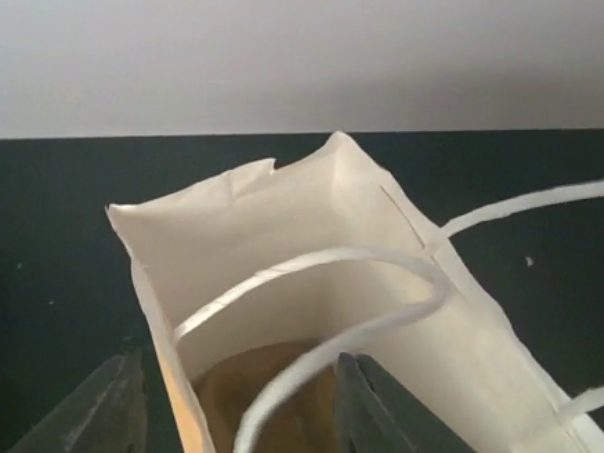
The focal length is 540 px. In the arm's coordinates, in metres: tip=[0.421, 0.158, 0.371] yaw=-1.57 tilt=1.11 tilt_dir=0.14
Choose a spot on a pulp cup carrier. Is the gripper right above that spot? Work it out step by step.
Pulp cup carrier: at (284, 442)
Spot straight below the gripper: below the picture
Offset right in the picture ~ -0.061 m
Offset up in the picture ~ 0.064 m
Picture right, in the arm's axes = (cos(yaw), sin(yaw)) = (cos(-1.57), sin(-1.57)) = (0.001, -1.000)
Picture up, in the arm's axes = (-sin(yaw), cos(yaw)) = (1.000, 0.001)
Move = offset right * picture right + offset up * picture up = -0.061 * (0.001, -1.000) + 0.064 * (1.000, 0.001) = (0.064, 0.061) m
Goal = tip + move = (0.421, 0.158) + (0.064, 0.061) = (0.485, 0.219) m
Length of the move = sqrt(0.064**2 + 0.061**2) = 0.088 m
Lined up (within 0.02 m)? 0.088 >= 0.02, so no
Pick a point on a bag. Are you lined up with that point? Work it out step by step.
Bag: at (257, 221)
Spot straight below the gripper: below the picture
Offset right in the picture ~ -0.021 m
Offset up in the picture ~ 0.107 m
Picture right, in the arm's axes = (cos(yaw), sin(yaw)) = (cos(-1.57), sin(-1.57)) = (0.001, -1.000)
Picture up, in the arm's axes = (-sin(yaw), cos(yaw)) = (1.000, 0.001)
Move = offset right * picture right + offset up * picture up = -0.021 * (0.001, -1.000) + 0.107 * (1.000, 0.001) = (0.107, 0.021) m
Goal = tip + move = (0.421, 0.158) + (0.107, 0.021) = (0.528, 0.179) m
Length of the move = sqrt(0.107**2 + 0.021**2) = 0.109 m
Lined up (within 0.02 m)? 0.109 >= 0.02, so no
